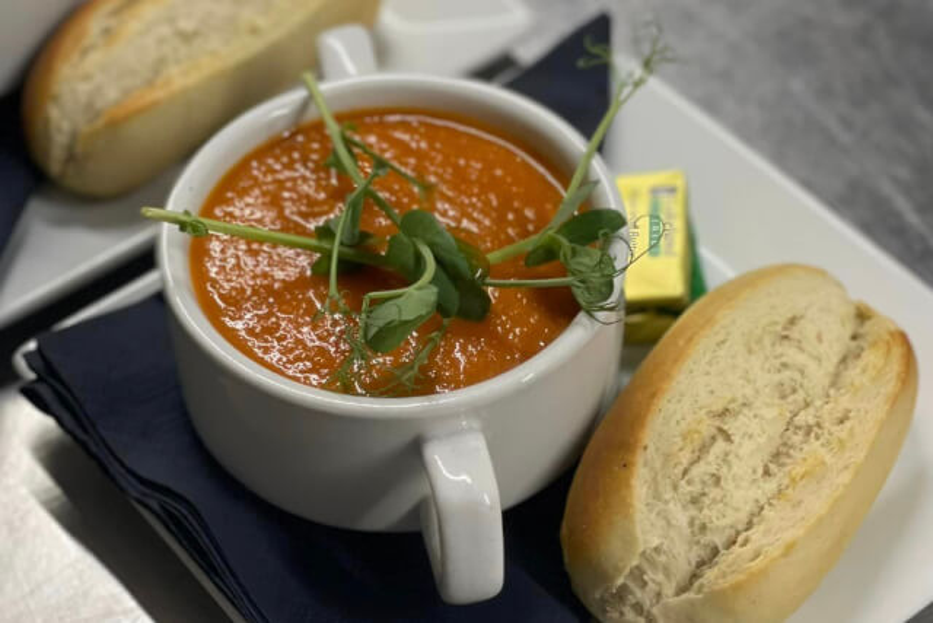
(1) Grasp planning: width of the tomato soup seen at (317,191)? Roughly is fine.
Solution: 0.09 m.
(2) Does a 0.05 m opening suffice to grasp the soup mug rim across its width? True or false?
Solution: False.
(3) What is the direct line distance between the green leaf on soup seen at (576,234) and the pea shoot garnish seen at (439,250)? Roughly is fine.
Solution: 0.04 m.
